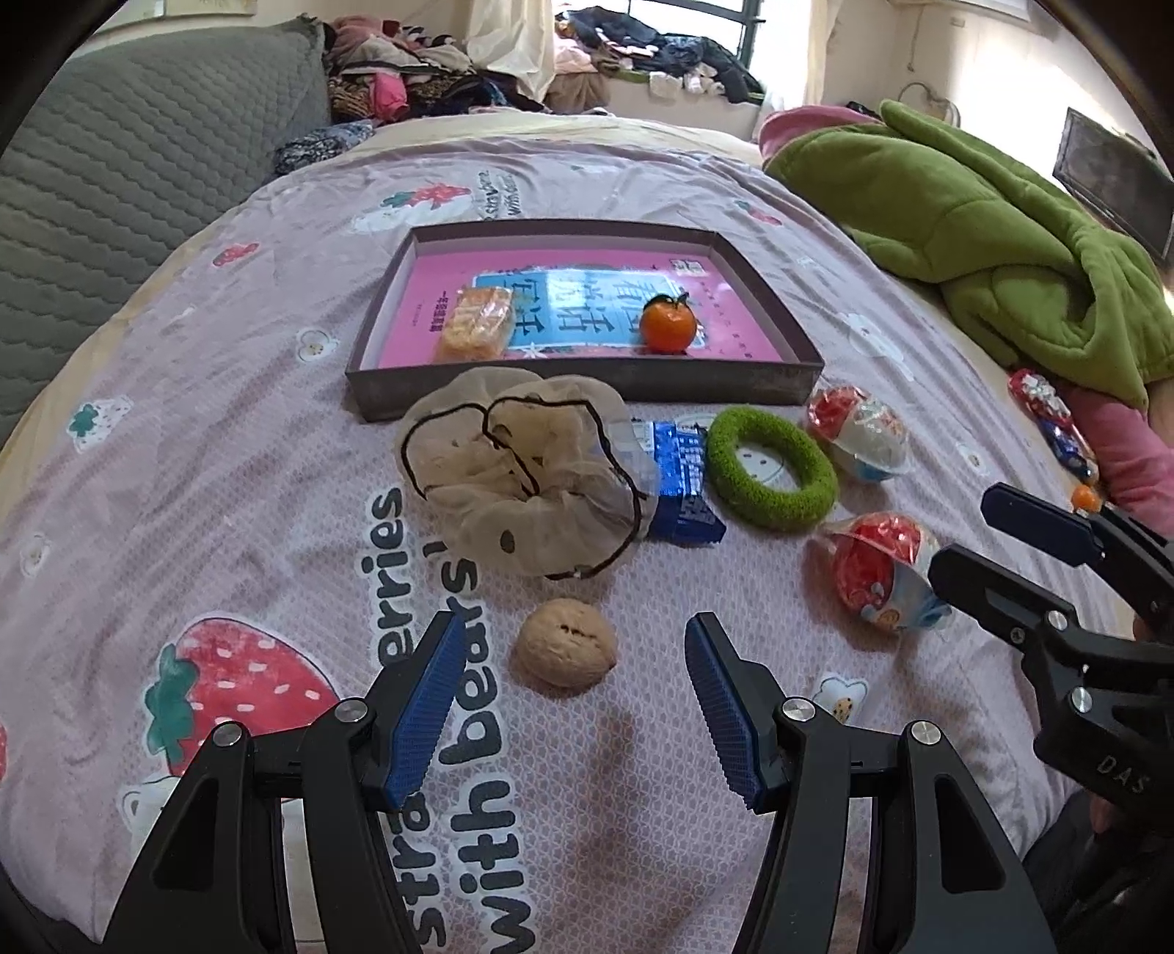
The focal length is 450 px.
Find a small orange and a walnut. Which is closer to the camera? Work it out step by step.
Small orange: at (665, 326), depth ~ 27.8 cm
Walnut: at (563, 643), depth ~ 14.5 cm
Depths: 14.5 < 27.8
Closer: walnut
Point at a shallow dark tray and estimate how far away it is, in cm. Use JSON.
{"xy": [734, 381], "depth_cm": 26.2}
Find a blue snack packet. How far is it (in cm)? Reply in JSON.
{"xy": [679, 486], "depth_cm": 18.9}
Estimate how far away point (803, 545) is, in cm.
20.3
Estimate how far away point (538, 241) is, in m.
0.38
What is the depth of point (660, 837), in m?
0.13
